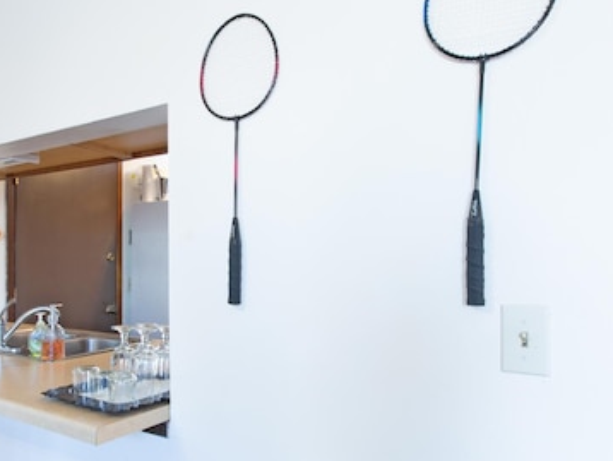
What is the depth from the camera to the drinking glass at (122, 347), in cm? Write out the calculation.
Edge pixels: (124, 324), (120, 370)
True span parallel to the image plane ~ 13.5 cm
Span in the image = sqrt((124 - 120)**2 + (370 - 324)**2) = 46 px
Focal length ~ 490 px
Depth = focal length * true span / span in the image = 490 * 13.5 / 46 = 143.8 cm
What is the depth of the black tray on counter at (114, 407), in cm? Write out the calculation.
Edge pixels: (44, 395), (169, 401)
True span parallel to the image plane ~ 30.5 cm
Span in the image = sqrt((169 - 44)**2 + (401 - 395)**2) = 125 px
Depth = focal length * true span / span in the image = 490 * 30.5 / 125 = 119.6 cm
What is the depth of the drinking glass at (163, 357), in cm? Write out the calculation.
Edge pixels: (164, 325), (164, 381)
True span parallel to the image plane ~ 15.9 cm
Span in the image = 381 - 325 = 56 px
Depth = focal length * true span / span in the image = 490 * 15.9 / 56 = 139.1 cm
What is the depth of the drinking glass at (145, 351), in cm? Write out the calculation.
Edge pixels: (143, 324), (146, 378)
True span parallel to the image plane ~ 15.4 cm
Span in the image = sqrt((146 - 143)**2 + (378 - 324)**2) = 54 px
Depth = focal length * true span / span in the image = 490 * 15.4 / 54 = 139.7 cm
